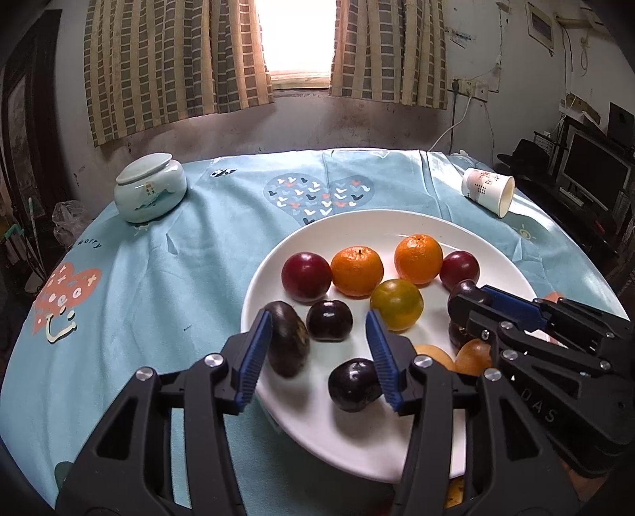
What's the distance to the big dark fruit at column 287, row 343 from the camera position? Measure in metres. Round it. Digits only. 0.13
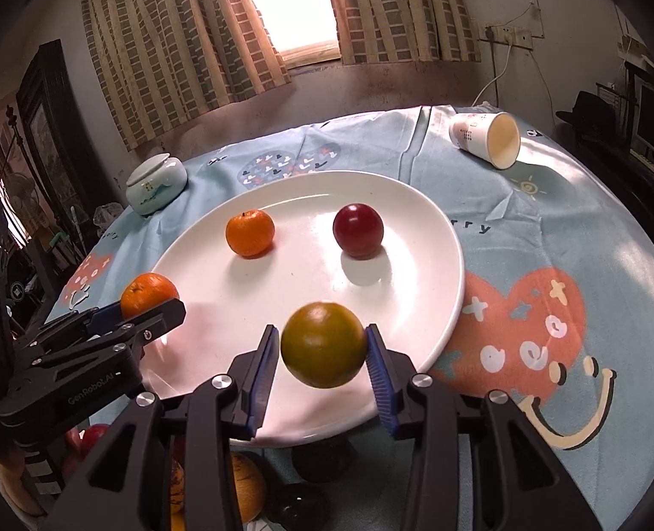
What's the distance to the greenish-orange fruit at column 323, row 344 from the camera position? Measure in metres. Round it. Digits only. 0.10
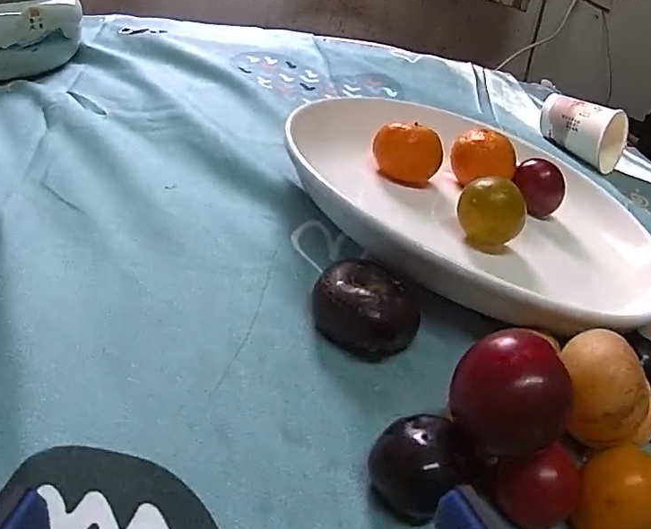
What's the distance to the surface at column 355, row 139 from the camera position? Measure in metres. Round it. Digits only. 0.38
